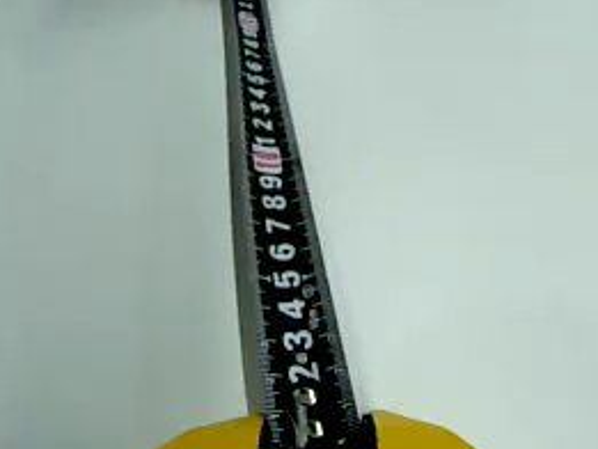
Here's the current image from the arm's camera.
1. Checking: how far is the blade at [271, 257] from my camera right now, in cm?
15.1 centimeters
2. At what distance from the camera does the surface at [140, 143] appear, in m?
0.191 meters
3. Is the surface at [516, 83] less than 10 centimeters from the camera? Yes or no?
No
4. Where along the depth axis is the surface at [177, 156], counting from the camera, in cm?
18.7 centimeters
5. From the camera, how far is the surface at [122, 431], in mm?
129 millimeters
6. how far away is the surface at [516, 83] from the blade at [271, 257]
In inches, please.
6.2 inches
